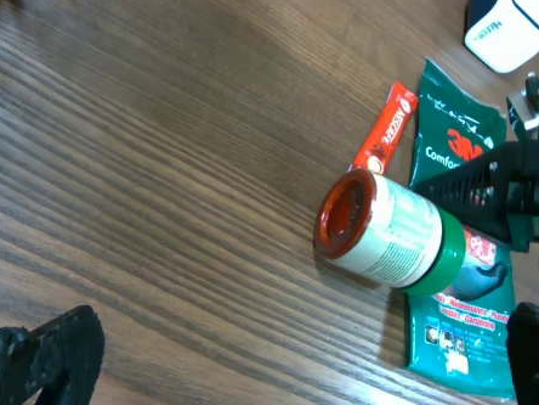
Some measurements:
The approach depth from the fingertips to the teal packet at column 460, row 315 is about 0.17 meters.
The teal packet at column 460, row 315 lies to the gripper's right.
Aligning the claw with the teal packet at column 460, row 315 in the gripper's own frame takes 0.12 meters right and 0.16 meters down.
